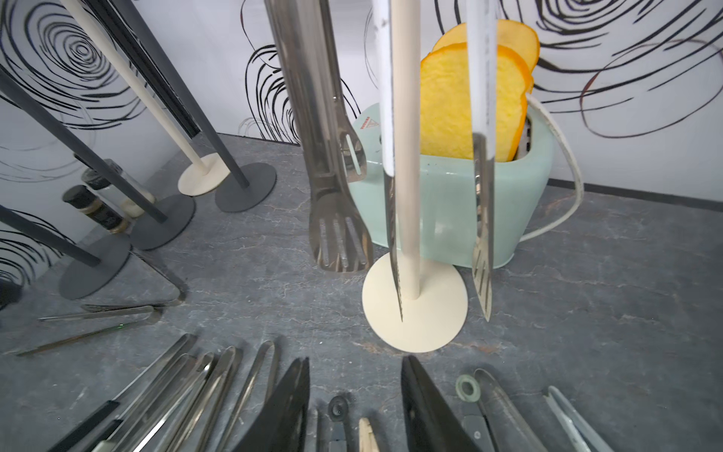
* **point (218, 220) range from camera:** 20 inches
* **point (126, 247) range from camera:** 20 inches
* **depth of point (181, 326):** 16 inches
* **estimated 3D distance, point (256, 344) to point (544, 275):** 16 inches
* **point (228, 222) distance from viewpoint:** 20 inches
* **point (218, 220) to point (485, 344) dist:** 20 inches
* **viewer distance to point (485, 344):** 12 inches
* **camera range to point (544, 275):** 13 inches
